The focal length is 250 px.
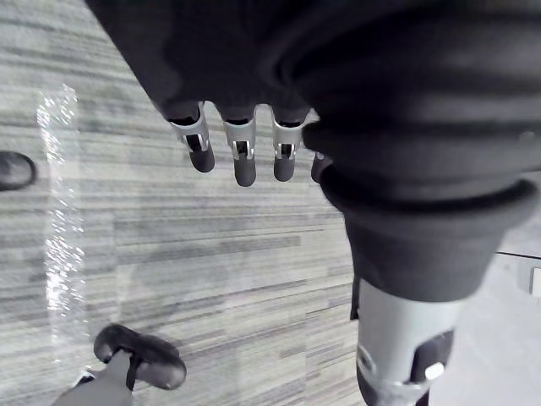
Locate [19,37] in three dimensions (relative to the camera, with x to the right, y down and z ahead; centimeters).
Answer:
(-42.3, -28.7, 40.2)

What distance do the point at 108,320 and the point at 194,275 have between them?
0.18 meters

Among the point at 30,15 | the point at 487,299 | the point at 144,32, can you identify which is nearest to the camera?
the point at 144,32

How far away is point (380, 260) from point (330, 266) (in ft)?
2.48

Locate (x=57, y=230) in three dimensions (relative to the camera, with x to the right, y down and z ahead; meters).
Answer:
(-0.395, 0.032, 0.457)

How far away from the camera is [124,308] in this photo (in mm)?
521

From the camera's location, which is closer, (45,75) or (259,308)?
(45,75)

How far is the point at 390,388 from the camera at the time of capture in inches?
2.93

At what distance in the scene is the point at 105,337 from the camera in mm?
504

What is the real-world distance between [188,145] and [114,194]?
1.417ft

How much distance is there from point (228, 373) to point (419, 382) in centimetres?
69.7

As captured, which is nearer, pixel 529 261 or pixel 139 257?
pixel 139 257

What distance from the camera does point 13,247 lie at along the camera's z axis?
1.409 feet

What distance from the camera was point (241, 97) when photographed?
88 mm

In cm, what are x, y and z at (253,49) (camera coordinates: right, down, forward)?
(-0.6, -4.1, 6.3)

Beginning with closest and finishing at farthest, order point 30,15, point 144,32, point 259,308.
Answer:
point 144,32
point 30,15
point 259,308

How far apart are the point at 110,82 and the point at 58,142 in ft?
0.47

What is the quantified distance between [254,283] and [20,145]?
20.87 inches

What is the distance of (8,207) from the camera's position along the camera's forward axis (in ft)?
1.39

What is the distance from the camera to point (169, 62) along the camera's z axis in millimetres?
74

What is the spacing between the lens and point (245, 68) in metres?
0.07

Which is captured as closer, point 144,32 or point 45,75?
point 144,32

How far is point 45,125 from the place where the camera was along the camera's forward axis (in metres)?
0.43
